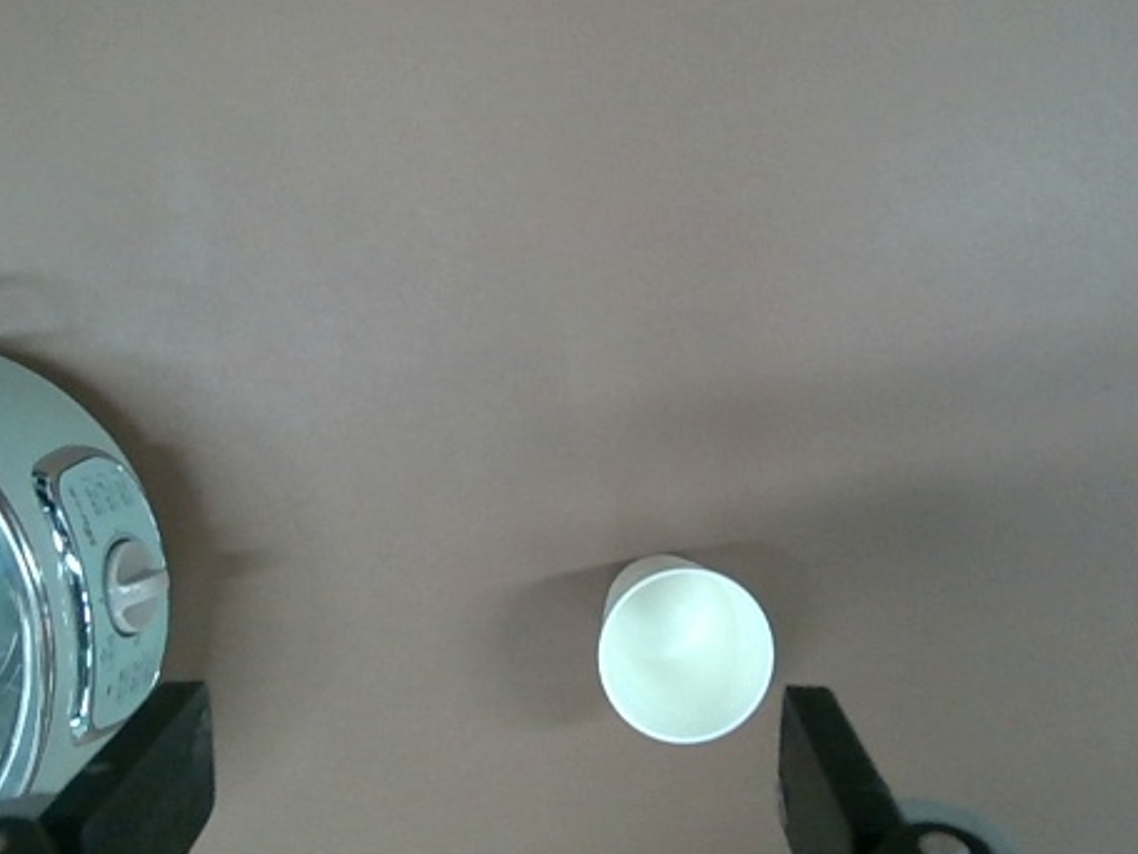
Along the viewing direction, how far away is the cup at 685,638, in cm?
Approximately 43.8 cm.

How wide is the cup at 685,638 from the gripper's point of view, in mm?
roughly 76 mm

